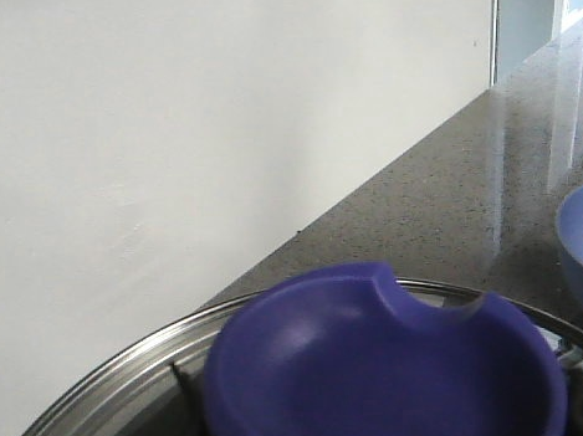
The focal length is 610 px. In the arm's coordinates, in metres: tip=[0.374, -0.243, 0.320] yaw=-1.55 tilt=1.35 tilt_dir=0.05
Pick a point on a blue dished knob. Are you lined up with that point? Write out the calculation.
Blue dished knob: pixel (384, 405)
Spot straight below the gripper: (381, 405)
Offset right in the image ≈ 0.001 m
Offset up in the image ≈ -0.008 m
Image right, in the arm's axes = (cos(yaw), sin(yaw)) = (cos(-1.55), sin(-1.55)) = (0.021, -1.000)
Image up, in the arm's axes = (-sin(yaw), cos(yaw)) = (1.000, 0.021)
Move = offset right × image right + offset up × image up = 0.001 × (0.021, -1.000) + (-0.008) × (1.000, 0.021) = (-0.008, -0.001) m
New position = tip + move = (0.374, -0.243) + (-0.008, -0.001) = (0.366, -0.244) m
Distance to move = √((-0.008)² + (-0.001)²) = 0.008 m
Lined up (within 0.02 m)? 0.008 < 0.02, so yes
